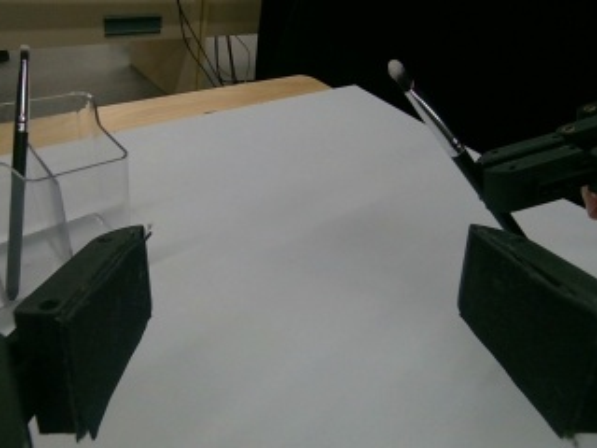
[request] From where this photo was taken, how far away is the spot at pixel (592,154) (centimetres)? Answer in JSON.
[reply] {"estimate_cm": 18.8}
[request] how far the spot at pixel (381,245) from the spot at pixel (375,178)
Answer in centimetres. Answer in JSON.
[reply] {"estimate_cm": 11.2}
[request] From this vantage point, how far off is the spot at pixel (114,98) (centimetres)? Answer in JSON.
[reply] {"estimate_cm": 169.3}
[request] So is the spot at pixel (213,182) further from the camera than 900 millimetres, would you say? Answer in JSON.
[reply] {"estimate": false}
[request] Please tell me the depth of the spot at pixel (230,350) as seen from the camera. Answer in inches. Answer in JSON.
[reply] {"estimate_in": 9.8}
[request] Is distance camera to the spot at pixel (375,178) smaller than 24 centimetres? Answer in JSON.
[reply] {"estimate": false}
